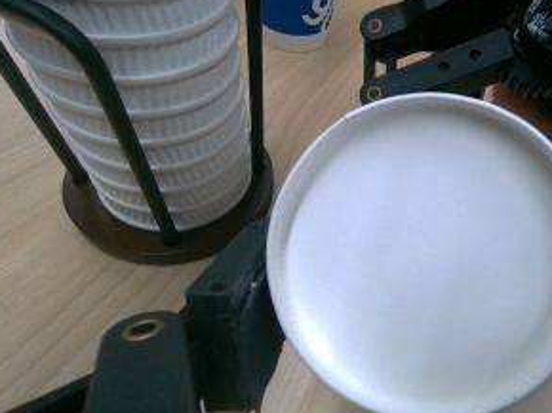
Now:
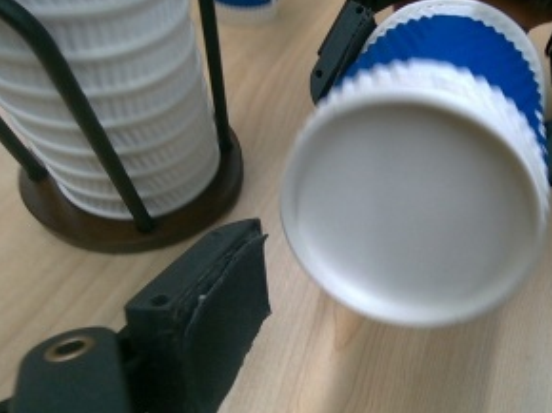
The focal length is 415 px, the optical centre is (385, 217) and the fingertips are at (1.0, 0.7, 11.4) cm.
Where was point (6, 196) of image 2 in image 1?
[50, 197]
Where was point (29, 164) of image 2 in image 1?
[74, 170]
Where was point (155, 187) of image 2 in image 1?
[184, 203]
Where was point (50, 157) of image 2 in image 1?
[92, 167]
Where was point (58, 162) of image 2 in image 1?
[98, 172]
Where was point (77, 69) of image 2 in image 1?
[124, 90]
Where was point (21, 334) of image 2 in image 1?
[40, 333]
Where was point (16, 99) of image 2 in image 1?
[68, 113]
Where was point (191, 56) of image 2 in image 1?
[234, 81]
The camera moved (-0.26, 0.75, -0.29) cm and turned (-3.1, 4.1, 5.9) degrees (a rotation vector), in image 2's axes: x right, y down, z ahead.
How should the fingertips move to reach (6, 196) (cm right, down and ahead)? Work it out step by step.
Same point in image 1: (50, 197)
Lens distortion: small
Corrected for the turn = (50, 197) rotated by (3.1, -4.1, -5.9) degrees = (-4, 211)
Disparity in y = 211 - 196 = 15 px
Pixels from centre = 211 - 217 = -6 px
Depth = (focal length * move down - pixels from centre * move ahead) / disparity = (415 * 0.75 - (-6) * (-0.29)) / 15 = (311.25 - 1.74) / 15 = 309.51 / 15 = 20.6 cm
Right of the camera: about -19.0 cm
Down from the camera: about -1.0 cm
Offset = (right, down, depth) - fingertips = (-19.0, -1.0, 20.6) - (1.0, 0.7, 11.4) = (-20.0, -1.7, 9.2) cm
Is that point where the fingertips would close? no
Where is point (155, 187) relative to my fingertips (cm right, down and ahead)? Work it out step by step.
Same point in image 1: (184, 203)
Lens distortion: small
Corrected for the turn = (184, 203) rotated by (3.1, -4.1, -5.9) degrees = (144, 203)
Disparity in y = 203 - 187 = 16 px
Pixels from centre = 203 - 217 = -14 px
Depth = (focal length * move down - pixels from centre * move ahead) / disparity = (415 * 0.75 - (-14) * (-0.29)) / 16 = (311.25 - 4.06) / 16 = 307.19 / 16 = 19.2 cm
Right of the camera: about -10.8 cm
Down from the camera: about -1.4 cm
Offset = (right, down, depth) - fingertips = (-10.8, -1.4, 19.2) - (1.0, 0.7, 11.4) = (-11.8, -2.1, 7.8) cm
Is that point where the fingertips would close? no
